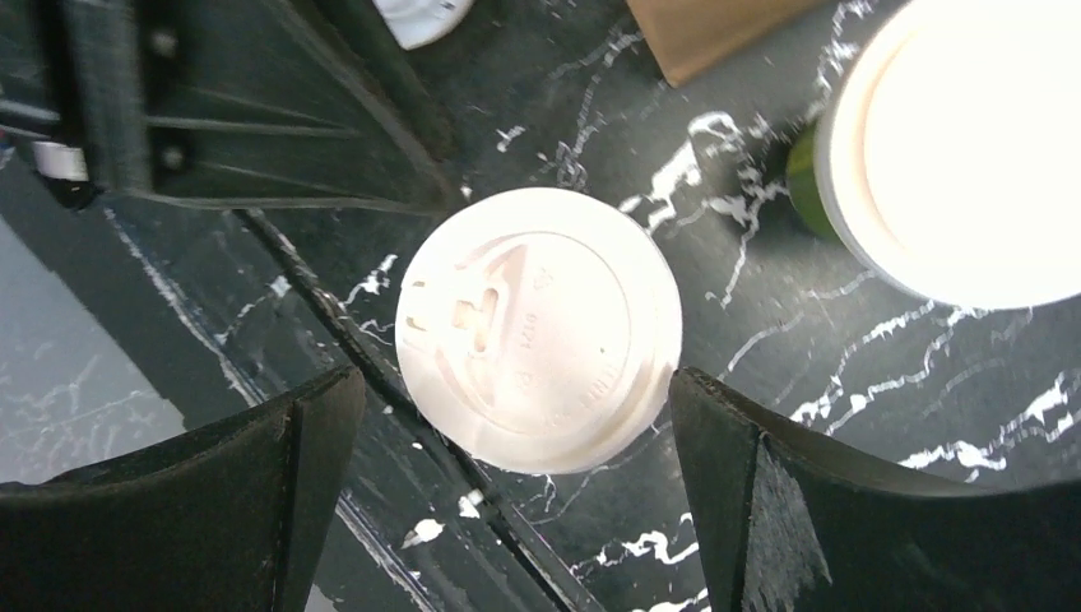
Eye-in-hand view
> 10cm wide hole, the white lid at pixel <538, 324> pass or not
Yes
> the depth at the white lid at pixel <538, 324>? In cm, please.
The z-distance from the camera to the white lid at pixel <538, 324> is 14.9cm.
